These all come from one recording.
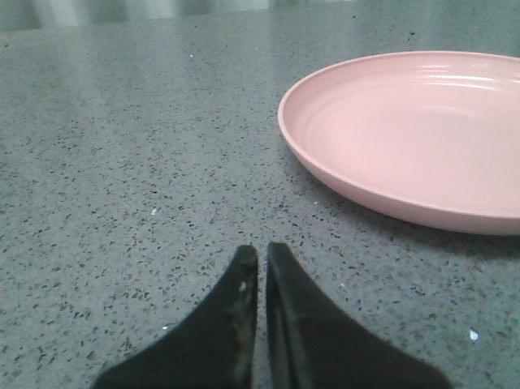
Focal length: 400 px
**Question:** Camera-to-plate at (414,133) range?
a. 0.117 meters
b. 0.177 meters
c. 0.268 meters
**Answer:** c

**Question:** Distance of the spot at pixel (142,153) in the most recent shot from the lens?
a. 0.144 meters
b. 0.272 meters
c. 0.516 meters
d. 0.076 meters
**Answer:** b

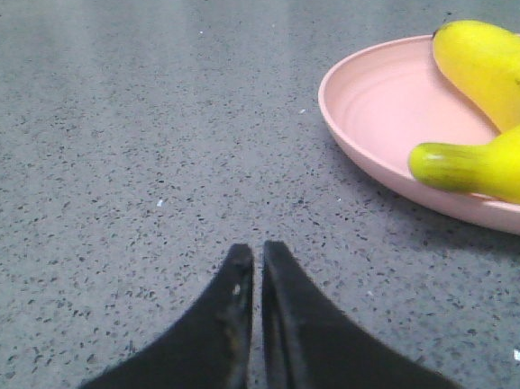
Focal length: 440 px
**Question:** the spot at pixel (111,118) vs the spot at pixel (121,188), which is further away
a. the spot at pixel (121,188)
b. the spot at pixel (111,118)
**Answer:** b

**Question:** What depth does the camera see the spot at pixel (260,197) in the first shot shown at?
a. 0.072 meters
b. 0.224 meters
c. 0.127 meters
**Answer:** b

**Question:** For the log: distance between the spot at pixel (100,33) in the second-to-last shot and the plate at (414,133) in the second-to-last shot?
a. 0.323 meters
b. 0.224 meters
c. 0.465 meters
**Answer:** c

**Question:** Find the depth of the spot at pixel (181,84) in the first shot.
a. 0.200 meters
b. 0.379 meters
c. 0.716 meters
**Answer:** b

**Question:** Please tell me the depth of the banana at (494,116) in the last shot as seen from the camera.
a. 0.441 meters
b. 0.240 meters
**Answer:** b

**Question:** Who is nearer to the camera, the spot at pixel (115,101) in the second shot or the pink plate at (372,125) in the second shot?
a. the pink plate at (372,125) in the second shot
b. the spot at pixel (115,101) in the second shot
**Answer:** a

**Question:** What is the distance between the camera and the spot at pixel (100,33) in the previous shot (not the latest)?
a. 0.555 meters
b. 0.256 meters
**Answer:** a

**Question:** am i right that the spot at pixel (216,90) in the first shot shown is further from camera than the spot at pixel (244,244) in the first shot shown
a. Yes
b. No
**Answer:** a

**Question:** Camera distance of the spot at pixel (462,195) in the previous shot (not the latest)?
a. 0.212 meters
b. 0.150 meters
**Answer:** a

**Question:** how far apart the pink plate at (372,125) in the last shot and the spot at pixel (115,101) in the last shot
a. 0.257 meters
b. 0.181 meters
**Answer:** b

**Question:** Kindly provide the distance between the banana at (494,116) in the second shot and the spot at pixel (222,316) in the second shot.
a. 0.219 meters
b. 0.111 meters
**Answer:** a

